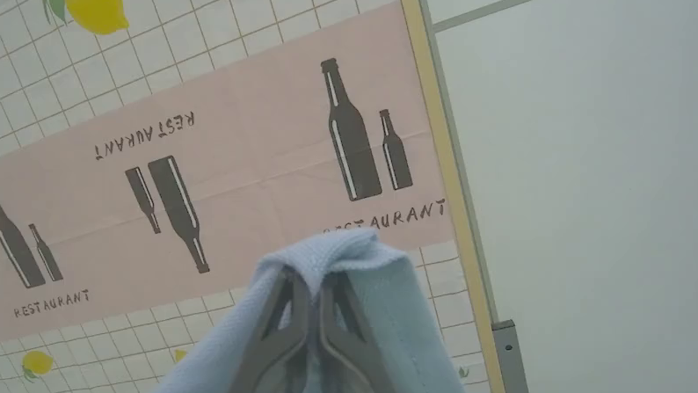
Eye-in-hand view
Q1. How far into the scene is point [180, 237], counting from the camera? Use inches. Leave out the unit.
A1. 25.3

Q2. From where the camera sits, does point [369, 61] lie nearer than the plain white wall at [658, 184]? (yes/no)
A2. yes

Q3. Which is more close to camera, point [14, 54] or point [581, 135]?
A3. point [14, 54]

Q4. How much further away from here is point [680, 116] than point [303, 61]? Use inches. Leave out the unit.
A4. 5.4

